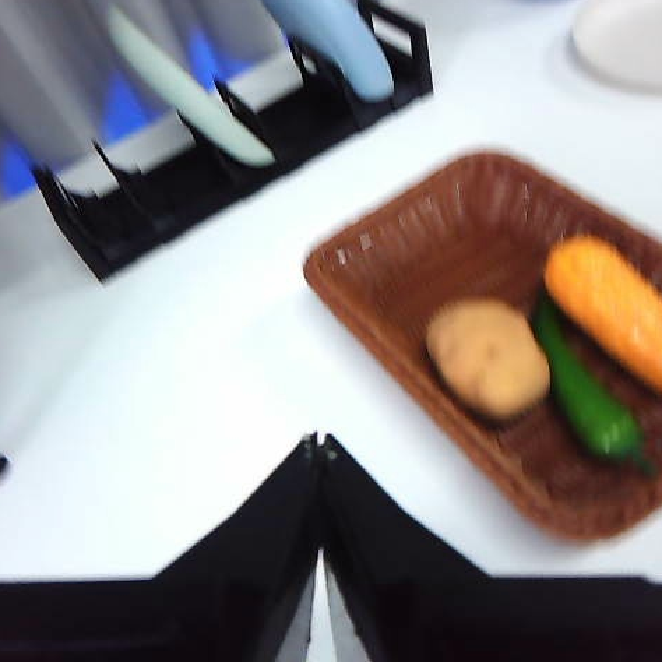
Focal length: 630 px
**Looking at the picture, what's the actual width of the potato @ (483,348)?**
0.060 metres.

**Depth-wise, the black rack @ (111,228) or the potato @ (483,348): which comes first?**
The potato.

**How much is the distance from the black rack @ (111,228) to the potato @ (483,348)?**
0.429 metres.

